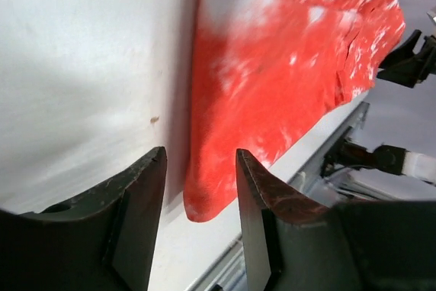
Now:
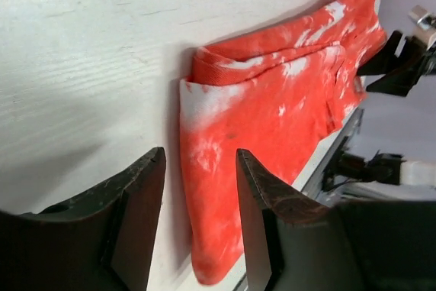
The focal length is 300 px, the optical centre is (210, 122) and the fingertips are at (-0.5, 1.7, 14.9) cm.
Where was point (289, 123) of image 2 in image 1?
[298, 78]
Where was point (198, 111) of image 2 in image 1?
[226, 13]
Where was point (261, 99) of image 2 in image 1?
[278, 34]
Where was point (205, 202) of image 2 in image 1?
[212, 125]
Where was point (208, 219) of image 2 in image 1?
[207, 145]
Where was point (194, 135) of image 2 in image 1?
[219, 42]
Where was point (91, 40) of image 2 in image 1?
out of view
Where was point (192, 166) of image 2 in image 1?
[208, 80]
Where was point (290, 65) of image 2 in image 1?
[308, 8]
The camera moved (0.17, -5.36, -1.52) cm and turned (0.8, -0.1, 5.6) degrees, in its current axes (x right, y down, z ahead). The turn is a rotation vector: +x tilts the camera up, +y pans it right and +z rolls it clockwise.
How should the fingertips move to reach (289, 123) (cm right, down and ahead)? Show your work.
Match in image 1: (298, 78)
Lens distortion: small
Without the rotation = (298, 78) rotated by (-0.8, 0.1, -5.6) degrees = (294, 74)
Shift in y = 74 - 123 = -49 px
Pixels from centre = 74 - 122 = -48 px
Depth = (focal length * move down - pixels from centre * move ahead) / shift = (300 * (-5.36) - (-48) * (-1.52)) / (-49) = (-1608 - 72.96) / (-49) = -1680.96 / (-49) = 34.3 cm
Right of the camera = (x - centre x) * depth / focal length = (289 - 210) * 34.3 / 300 = 9.0 cm
Down from the camera = (y - centre y) * depth / focal length = (123 - 122) * 34.3 / 300 = 0.1 cm
From the fingertips = (right, down, depth) - fingertips = (9.0, 0.1, 34.3) - (-0.5, 1.7, 14.9) = (9.5, -1.6, 19.4) cm
Would closing now pinch that exact spot? no
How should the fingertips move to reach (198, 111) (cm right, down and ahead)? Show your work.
Match in image 1: (226, 13)
Lens distortion: small
Without the rotation = (226, 13) rotated by (-0.8, 0.1, -5.6) degrees = (216, 17)
Shift in y = 17 - 111 = -94 px
Pixels from centre = 17 - 122 = -105 px
Depth = (focal length * move down - pixels from centre * move ahead) / shift = (300 * (-5.36) - (-105) * (-1.52)) / (-94) = (-1608 - 159.6) / (-94) = -1767.6 / (-94) = 18.8 cm
Right of the camera = (x - centre x) * depth / focal length = (198 - 210) * 18.8 / 300 = -0.8 cm
Down from the camera = (y - centre y) * depth / focal length = (111 - 122) * 18.8 / 300 = -0.7 cm
From the fingertips = (right, down, depth) - fingertips = (-0.8, -0.7, 18.8) - (-0.5, 1.7, 14.9) = (-0.3, -2.4, 3.9) cm
Would closing now pinch that exact spot? no
